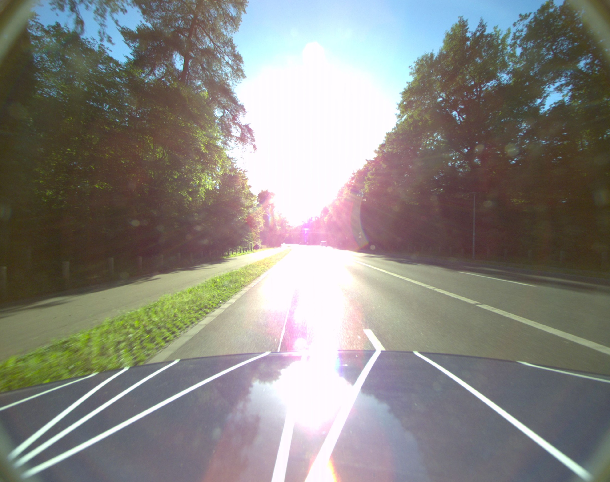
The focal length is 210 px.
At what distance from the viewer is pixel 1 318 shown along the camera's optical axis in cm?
493

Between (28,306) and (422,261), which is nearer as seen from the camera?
(28,306)

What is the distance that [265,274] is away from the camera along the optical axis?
1173 centimetres

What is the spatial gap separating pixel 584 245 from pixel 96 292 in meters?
22.9

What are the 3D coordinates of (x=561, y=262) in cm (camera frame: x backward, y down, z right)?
(-1199, 105, 1428)

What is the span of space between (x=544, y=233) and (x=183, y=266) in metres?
24.0

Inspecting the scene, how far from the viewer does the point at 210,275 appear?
36.6 ft

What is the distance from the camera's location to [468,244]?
80.6 ft

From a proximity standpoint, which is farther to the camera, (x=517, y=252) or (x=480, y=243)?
(x=480, y=243)

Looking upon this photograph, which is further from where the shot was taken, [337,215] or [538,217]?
[337,215]

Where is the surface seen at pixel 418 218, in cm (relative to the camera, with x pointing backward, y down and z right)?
(-2818, -329, 1479)

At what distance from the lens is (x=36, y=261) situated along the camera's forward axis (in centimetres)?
829

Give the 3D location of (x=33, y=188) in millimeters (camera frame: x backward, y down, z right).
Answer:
(-7312, -1883, -9325)

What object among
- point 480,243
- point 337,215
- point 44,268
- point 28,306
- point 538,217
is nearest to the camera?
point 28,306

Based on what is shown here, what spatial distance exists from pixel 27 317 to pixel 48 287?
3149 mm

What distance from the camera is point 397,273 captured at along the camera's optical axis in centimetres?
1092

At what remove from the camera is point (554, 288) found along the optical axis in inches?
271

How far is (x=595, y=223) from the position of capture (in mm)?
11693

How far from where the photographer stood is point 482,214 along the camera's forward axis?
19623 mm

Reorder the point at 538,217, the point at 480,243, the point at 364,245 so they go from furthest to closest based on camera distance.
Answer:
the point at 364,245
the point at 480,243
the point at 538,217

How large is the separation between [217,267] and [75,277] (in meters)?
6.70

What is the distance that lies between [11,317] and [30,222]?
414cm

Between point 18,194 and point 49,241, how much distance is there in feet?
8.19
